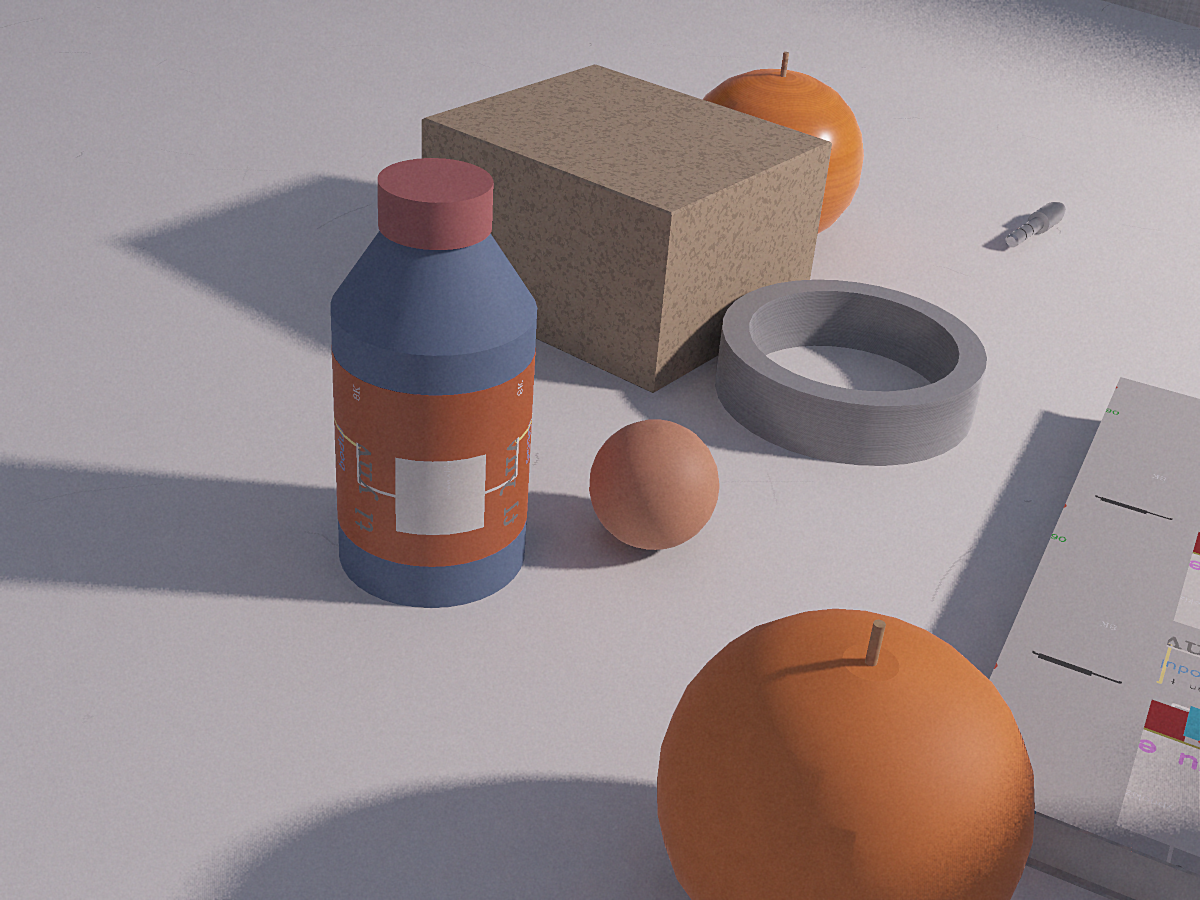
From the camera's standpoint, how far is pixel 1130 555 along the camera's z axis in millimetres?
433

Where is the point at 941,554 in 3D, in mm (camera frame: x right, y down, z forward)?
(108, 33, 457)

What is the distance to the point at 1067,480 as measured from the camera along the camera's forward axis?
1.636 ft

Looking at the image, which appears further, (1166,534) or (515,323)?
(1166,534)

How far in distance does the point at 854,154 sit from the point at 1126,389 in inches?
6.36

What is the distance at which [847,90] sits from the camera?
83.7 cm

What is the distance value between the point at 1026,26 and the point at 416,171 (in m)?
0.72

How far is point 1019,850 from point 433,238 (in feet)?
0.66

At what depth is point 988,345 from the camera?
58.0 centimetres

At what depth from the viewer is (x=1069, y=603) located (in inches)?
16.17

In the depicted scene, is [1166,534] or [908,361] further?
[908,361]

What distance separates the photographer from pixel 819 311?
561mm

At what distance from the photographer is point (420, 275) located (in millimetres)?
372

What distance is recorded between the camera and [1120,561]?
0.43 m

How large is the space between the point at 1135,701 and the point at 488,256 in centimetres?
20.5

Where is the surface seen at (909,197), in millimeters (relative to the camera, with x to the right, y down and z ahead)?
(151, -123, 706)

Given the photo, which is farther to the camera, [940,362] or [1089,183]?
[1089,183]
